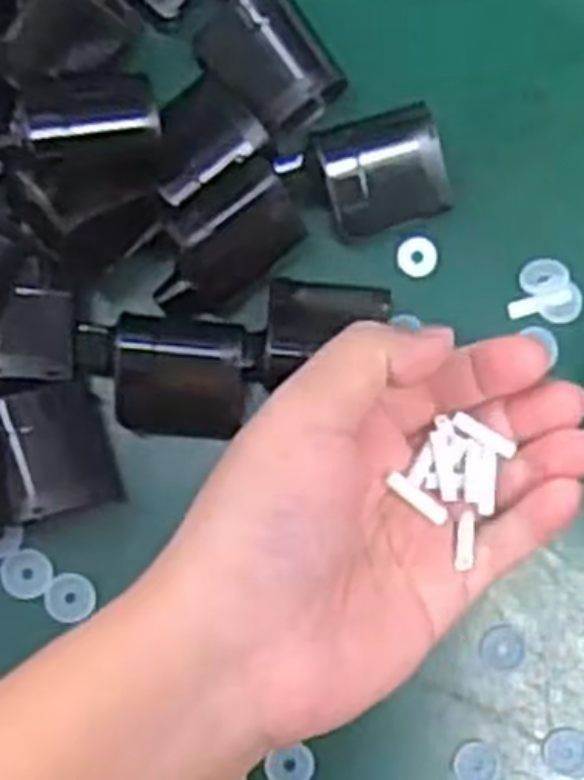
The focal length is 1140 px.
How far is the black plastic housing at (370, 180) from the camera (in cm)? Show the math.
Endpoints: (320, 194), (444, 153)
Real span ≈ 4.5 cm
Apparent span = √((444 - 320)² + (194 - 153)²) = 131 px
Distance = focal length × real span / apparent span = 1140 × 4.5 / 131 = 39.2 cm
